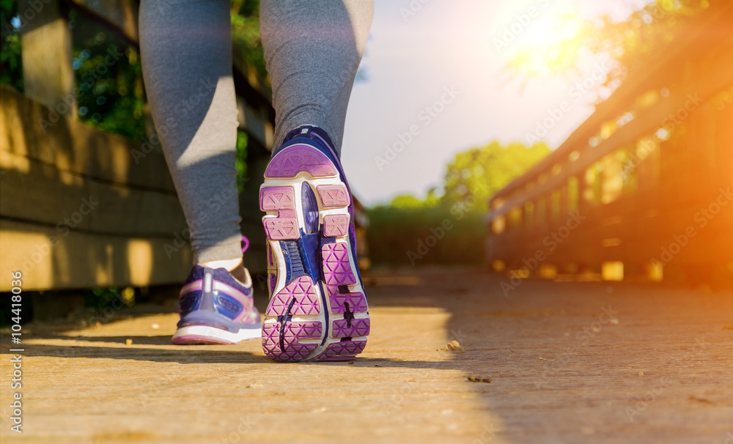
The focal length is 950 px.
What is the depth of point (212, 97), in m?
1.146
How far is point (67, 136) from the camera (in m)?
1.261
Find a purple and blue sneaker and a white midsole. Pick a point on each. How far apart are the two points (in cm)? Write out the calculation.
Purple and blue sneaker: pixel (310, 253), depth ≈ 107.6 cm
White midsole: pixel (218, 333), depth ≈ 111.9 cm
Difference across the image ≈ 14.6 cm
Depth difference = 111.9 - 107.6 = 4.3 cm
Distance = sqrt(difference across the image^2 + depth difference^2) = sqrt(14.6^2 + 4.3^2) = 15.2 cm
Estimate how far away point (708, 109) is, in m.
1.414
